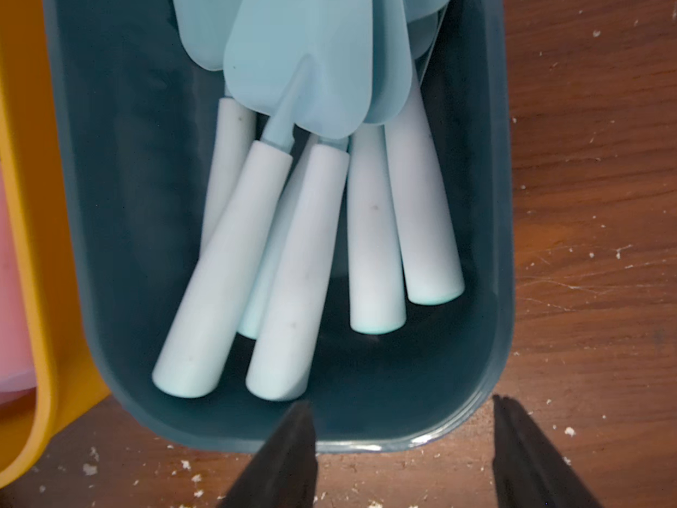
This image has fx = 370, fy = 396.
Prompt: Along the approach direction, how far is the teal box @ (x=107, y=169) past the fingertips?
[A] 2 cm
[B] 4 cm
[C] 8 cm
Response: C

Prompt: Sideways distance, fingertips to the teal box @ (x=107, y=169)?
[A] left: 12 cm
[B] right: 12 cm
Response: A

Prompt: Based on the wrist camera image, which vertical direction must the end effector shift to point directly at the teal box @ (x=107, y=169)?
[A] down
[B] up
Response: B

